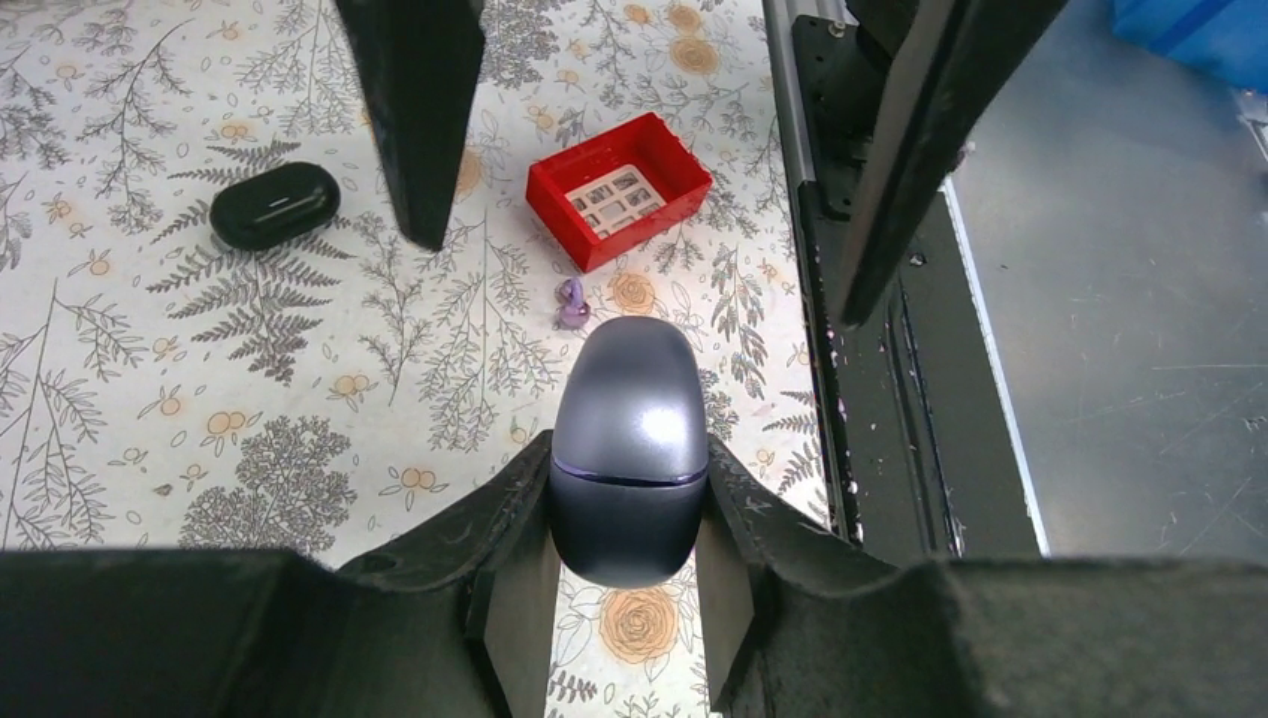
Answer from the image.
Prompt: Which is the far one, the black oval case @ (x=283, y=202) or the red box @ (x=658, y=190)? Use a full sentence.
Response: Of the pair the black oval case @ (x=283, y=202) and the red box @ (x=658, y=190), the one farther out is the red box.

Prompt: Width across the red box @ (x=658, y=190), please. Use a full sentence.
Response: The breadth of the red box @ (x=658, y=190) is about 7.3cm.

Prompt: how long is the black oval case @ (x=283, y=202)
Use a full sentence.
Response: The span of the black oval case @ (x=283, y=202) along its longest direction is 6.6cm.

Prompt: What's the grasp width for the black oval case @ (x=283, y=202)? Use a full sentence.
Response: To fit around the black oval case @ (x=283, y=202), the fingers should spread 3.8cm.

